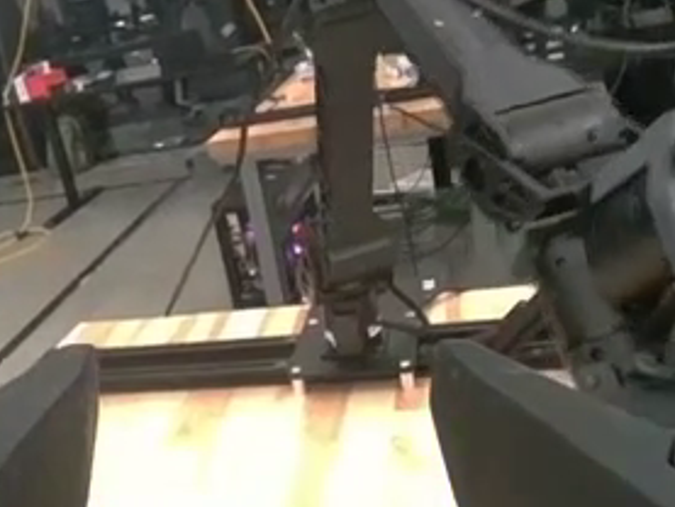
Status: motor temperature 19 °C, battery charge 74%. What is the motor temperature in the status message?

The motor temperature is 19 °C.

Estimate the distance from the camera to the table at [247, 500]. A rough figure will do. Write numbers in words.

sixty-six centimetres

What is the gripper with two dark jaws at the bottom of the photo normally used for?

It is used for grasping and holding objects.

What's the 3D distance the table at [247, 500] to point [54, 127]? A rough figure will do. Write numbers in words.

four hundred sixty-nine centimetres

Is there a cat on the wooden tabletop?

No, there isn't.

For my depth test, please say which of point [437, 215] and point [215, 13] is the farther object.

point [215, 13]

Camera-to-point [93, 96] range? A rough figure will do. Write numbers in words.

four hundred ninety-two centimetres

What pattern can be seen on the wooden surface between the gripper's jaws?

Light and darker wood stripes

